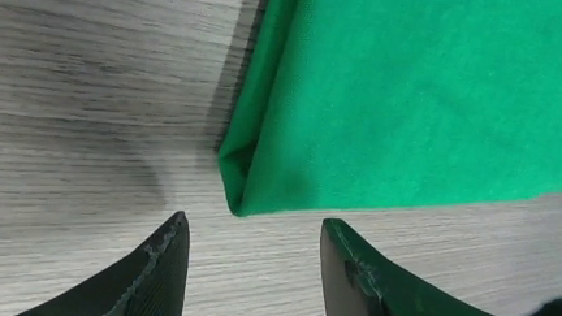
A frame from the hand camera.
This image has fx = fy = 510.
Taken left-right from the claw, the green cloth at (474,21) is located 7 centimeters right.
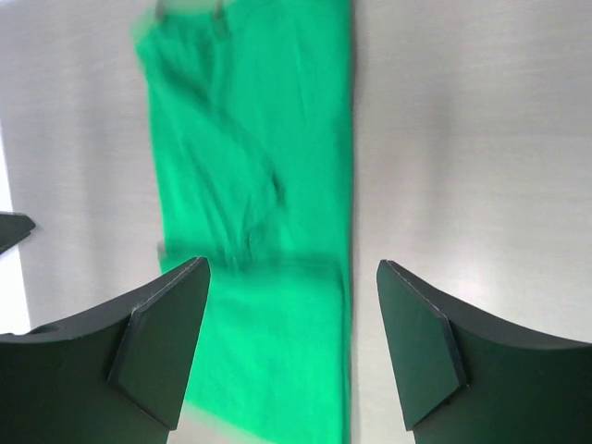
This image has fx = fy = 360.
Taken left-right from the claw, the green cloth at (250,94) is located 4 centimeters left.
